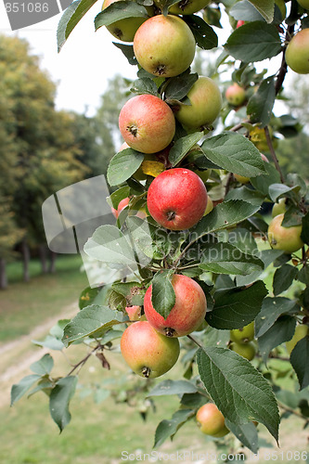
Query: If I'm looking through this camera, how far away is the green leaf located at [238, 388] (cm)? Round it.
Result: ~64 cm
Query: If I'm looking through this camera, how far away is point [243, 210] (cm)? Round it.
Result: ~67 cm
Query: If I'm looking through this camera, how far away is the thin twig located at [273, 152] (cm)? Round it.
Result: ~98 cm
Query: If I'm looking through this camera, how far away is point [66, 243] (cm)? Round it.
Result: ~101 cm
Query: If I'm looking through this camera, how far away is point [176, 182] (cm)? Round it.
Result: ~64 cm
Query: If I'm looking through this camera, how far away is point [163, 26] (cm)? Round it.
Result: ~65 cm
